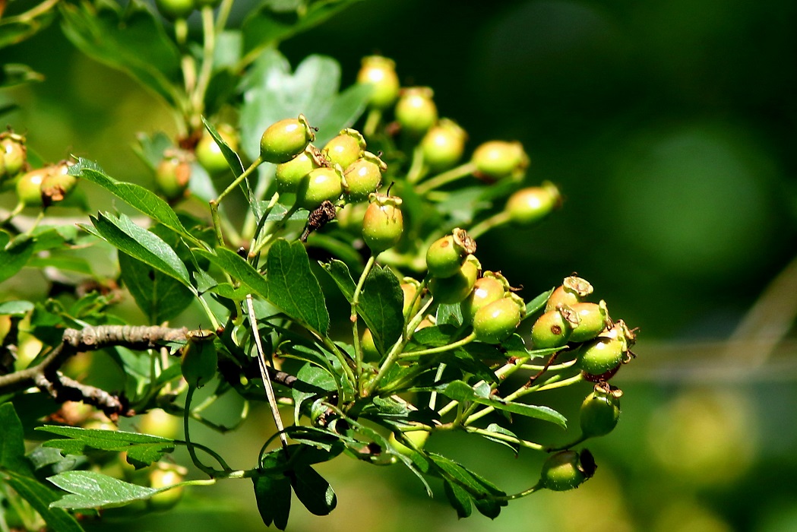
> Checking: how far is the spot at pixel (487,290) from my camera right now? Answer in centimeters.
It's 23.3 centimeters away.
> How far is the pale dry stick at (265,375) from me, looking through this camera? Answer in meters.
Roughly 0.241 meters.
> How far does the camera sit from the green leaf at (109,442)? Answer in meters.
That's 0.241 meters.
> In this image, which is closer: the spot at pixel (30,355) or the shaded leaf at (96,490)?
It looks like the shaded leaf at (96,490) is nearer.
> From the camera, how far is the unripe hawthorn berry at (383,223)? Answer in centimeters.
Somewhere near 24.2 centimeters.
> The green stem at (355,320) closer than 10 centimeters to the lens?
no
